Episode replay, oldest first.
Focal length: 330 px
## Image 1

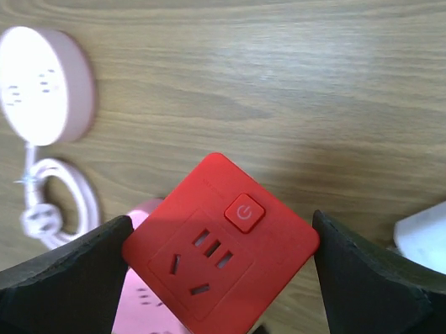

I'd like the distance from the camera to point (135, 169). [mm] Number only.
292

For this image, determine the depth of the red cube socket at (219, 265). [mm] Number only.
125

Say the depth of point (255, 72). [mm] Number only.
216

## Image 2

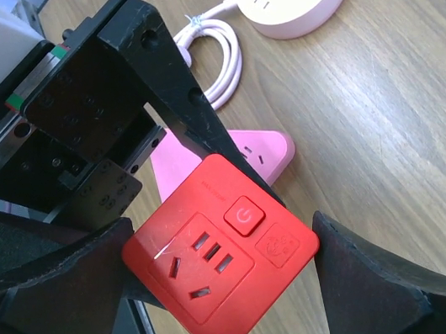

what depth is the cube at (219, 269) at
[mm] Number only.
127

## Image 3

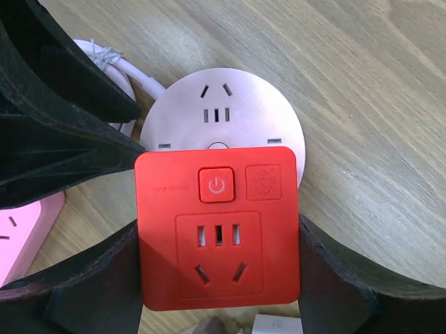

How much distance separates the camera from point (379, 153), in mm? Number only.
200

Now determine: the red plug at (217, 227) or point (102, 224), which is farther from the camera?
point (102, 224)

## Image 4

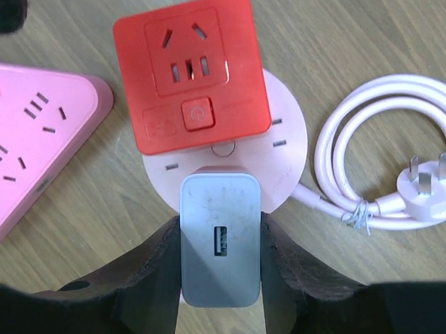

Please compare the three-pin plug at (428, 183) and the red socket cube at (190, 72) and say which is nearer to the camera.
red socket cube

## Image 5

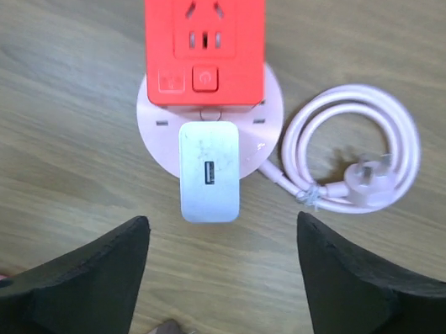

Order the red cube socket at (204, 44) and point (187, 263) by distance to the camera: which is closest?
red cube socket at (204, 44)

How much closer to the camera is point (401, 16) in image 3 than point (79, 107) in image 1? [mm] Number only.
90

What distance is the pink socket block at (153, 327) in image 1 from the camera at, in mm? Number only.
275

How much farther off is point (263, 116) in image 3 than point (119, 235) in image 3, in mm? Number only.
69

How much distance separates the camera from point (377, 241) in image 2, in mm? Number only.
246

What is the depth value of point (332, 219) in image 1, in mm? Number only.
129

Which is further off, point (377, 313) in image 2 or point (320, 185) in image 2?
point (320, 185) in image 2

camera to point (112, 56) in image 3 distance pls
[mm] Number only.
229

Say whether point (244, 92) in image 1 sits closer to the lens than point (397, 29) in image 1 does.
nope

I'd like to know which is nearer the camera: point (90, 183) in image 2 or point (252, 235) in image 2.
point (252, 235) in image 2

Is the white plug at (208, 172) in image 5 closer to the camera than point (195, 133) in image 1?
yep

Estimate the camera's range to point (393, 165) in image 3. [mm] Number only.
199

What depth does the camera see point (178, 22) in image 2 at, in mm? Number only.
389

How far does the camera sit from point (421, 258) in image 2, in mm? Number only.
229

